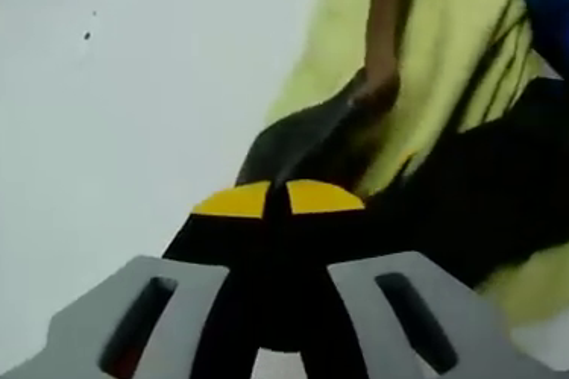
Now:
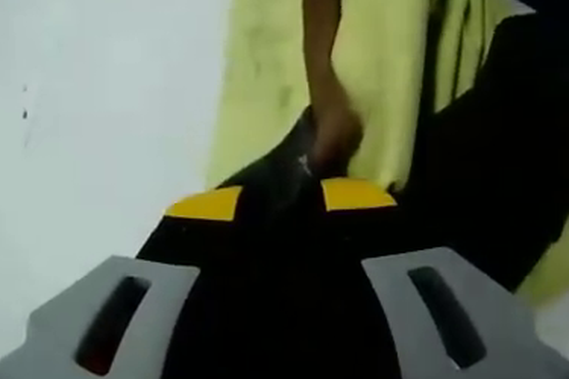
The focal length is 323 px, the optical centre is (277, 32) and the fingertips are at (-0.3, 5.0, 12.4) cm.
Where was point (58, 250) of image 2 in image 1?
[70, 178]
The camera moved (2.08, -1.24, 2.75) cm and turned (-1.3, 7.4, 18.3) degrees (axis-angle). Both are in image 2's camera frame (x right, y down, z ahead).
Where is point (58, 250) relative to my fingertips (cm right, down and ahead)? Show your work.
In image 1: (70, 178)
Lens distortion: too large to triangulate
Depth ≈ 16.1 cm
Right of the camera ≈ -16.8 cm
Down from the camera ≈ 16.8 cm
Offset = (right, down, depth) - fingertips = (-16.8, 16.8, 16.1) - (-0.3, 5.0, 12.4) = (-16.5, 11.8, 3.7) cm
Between the fingers? no
